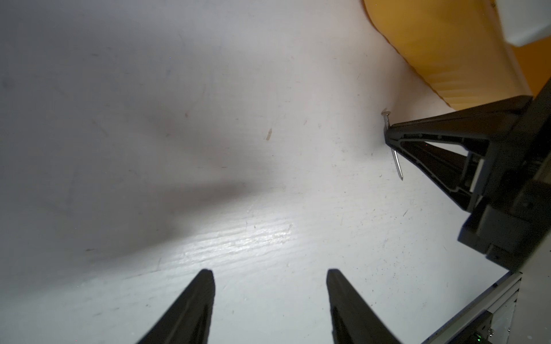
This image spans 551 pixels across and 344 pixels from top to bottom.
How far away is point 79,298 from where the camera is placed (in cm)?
9.7

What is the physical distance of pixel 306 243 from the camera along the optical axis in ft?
0.517

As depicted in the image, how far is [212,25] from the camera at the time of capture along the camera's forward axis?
105mm

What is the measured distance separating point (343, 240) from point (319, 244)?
0.029 metres

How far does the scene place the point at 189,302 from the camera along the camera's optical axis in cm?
7.2

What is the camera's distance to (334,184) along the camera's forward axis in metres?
0.161

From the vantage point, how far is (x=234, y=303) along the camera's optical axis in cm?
13.6

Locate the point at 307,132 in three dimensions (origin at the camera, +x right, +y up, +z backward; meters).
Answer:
(0.026, 0.025, -0.141)

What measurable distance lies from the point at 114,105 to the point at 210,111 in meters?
0.044

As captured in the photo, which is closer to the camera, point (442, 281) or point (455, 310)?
point (442, 281)

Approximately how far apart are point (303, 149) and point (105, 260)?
13.0 centimetres

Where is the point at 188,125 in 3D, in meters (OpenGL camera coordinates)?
(-0.047, 0.022, -0.107)

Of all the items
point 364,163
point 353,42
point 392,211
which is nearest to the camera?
point 353,42

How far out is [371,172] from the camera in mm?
180

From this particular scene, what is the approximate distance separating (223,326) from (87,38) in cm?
17.2

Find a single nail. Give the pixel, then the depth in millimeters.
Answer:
[397, 164], 194 millimeters

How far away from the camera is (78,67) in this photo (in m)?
0.085

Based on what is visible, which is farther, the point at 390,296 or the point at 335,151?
the point at 390,296
